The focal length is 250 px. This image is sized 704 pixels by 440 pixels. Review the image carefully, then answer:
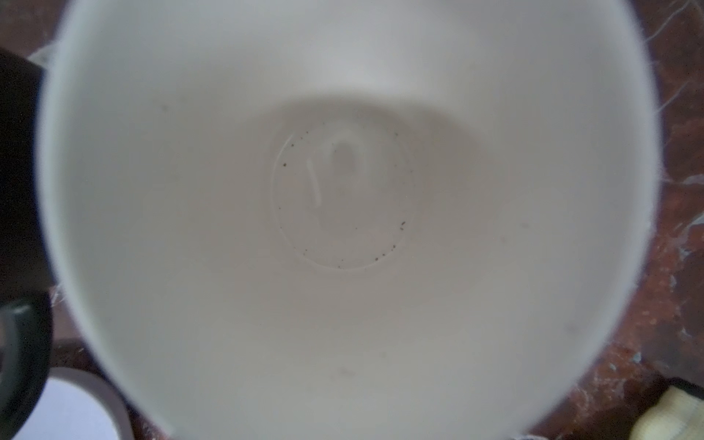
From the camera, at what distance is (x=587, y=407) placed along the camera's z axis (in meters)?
0.144

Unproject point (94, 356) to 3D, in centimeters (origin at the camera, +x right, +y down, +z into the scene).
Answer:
(-14.0, 7.2, 14.1)

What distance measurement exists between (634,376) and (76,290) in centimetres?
24.3

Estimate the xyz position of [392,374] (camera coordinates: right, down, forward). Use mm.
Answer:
(11, 31, 54)

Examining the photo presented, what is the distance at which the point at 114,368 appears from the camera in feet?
0.116

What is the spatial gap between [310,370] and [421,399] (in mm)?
23

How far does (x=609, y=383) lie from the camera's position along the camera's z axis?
142mm

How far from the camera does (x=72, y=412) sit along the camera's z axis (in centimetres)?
14.1

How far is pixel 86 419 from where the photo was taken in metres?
0.142

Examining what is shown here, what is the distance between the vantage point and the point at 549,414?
145 mm

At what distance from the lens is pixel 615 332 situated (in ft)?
0.455

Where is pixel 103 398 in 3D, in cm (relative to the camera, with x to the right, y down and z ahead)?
(-12.7, 8.8, 13.2)

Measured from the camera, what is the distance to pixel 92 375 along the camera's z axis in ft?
0.452

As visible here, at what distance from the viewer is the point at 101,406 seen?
12.9 cm
